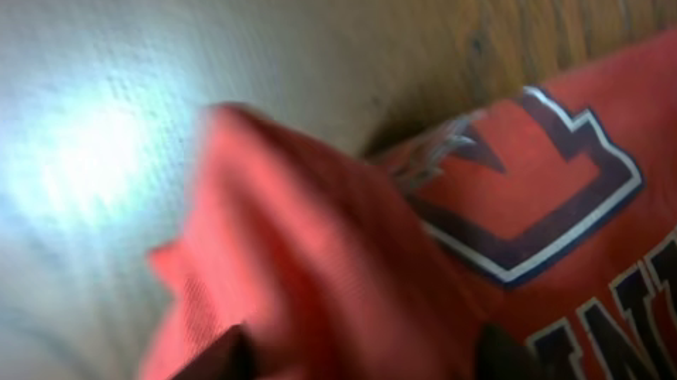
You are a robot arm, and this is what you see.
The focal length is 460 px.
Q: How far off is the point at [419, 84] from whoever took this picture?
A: About 17.5 cm.
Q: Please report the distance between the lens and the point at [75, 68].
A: About 17.9 cm.
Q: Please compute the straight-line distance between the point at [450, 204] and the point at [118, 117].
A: About 13.3 cm.
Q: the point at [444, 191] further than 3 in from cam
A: Yes.
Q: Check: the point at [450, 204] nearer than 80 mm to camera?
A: No.
